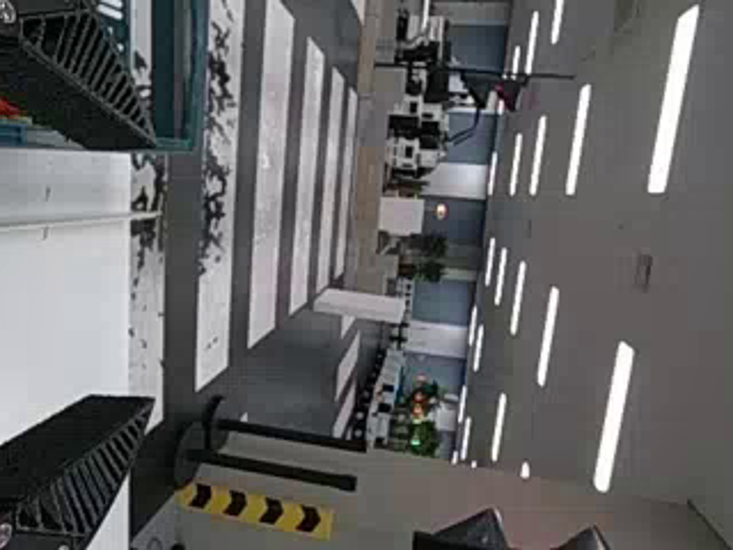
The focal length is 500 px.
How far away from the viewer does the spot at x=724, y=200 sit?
9.6 feet
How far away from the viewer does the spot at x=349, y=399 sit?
27.5 feet
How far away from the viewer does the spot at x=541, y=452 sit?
19.7 feet
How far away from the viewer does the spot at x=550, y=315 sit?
20.7 feet
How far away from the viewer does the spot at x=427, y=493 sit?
8.9 feet
